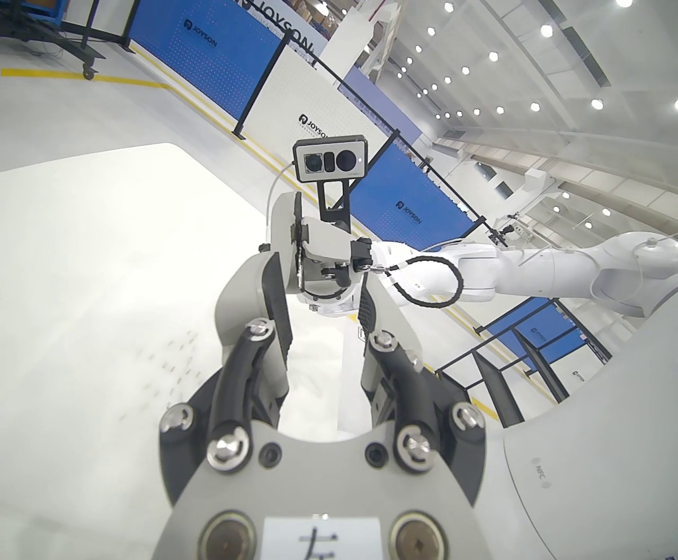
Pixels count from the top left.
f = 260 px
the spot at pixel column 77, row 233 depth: 31.2 cm
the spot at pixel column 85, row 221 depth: 33.0 cm
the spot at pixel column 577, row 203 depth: 489.6 cm
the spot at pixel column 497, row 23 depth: 376.4 cm
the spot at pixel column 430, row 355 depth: 251.2 cm
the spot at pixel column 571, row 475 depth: 29.1 cm
